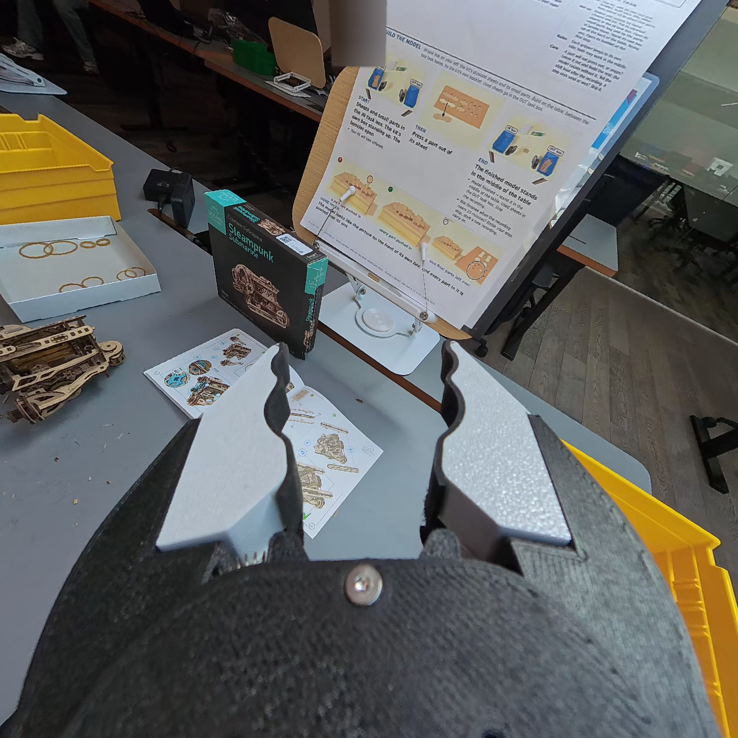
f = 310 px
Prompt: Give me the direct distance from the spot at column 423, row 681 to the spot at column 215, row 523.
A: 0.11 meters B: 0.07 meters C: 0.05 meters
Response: C

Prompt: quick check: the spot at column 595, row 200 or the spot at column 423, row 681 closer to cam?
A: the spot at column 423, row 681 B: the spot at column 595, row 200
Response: A

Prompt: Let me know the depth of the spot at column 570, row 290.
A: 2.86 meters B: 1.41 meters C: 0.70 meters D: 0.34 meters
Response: A

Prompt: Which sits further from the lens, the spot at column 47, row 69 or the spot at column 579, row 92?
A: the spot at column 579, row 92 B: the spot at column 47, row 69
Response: B

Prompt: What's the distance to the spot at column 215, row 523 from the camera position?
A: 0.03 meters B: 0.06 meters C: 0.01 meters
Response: B

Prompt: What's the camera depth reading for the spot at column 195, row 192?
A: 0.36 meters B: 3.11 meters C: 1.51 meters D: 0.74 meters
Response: D

